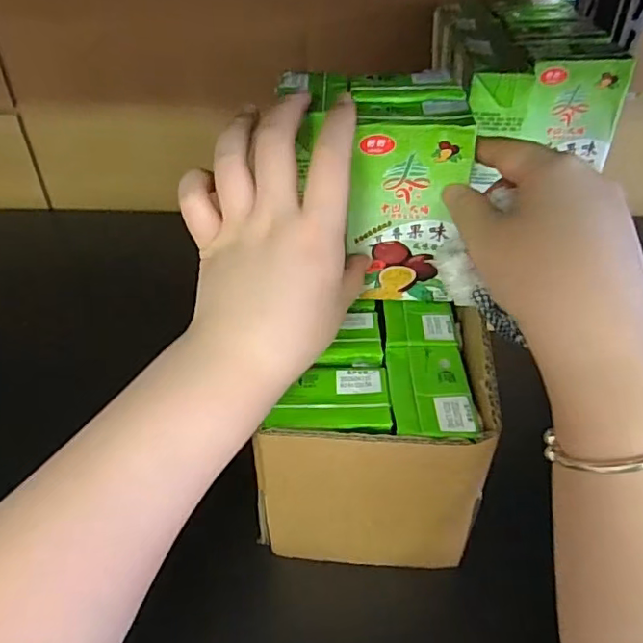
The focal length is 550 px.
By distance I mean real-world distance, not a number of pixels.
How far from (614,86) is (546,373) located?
0.248m

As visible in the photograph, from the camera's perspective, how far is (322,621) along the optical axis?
1.518 feet

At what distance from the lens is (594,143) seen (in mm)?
385

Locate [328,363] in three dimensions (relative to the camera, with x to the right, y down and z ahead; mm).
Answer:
(4, 22, 295)

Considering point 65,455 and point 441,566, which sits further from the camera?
point 441,566

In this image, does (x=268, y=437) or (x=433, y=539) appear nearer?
(x=268, y=437)

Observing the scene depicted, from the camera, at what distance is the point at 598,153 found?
0.388 m

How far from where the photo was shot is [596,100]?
1.212ft

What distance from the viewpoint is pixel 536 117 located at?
1.234 feet

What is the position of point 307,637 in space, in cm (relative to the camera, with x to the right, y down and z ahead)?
(-1.1, 26.0, 45.4)

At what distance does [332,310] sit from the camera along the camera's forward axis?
266 millimetres

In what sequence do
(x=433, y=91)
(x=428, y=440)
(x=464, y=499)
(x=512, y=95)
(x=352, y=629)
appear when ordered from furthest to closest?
1. (x=352, y=629)
2. (x=512, y=95)
3. (x=433, y=91)
4. (x=464, y=499)
5. (x=428, y=440)

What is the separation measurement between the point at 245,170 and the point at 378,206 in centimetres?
8.1

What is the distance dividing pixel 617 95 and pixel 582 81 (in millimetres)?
27

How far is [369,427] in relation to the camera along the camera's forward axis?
26.2 cm

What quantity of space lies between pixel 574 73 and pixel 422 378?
0.761 ft

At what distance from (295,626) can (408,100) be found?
0.404 m

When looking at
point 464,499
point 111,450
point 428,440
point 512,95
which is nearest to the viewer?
point 111,450

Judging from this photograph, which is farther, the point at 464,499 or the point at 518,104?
the point at 518,104

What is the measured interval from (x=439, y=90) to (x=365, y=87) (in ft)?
0.139

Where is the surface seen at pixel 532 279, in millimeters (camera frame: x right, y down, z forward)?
(85, -17, 222)

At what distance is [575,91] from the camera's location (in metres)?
0.365

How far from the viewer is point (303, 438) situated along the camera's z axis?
0.254 meters
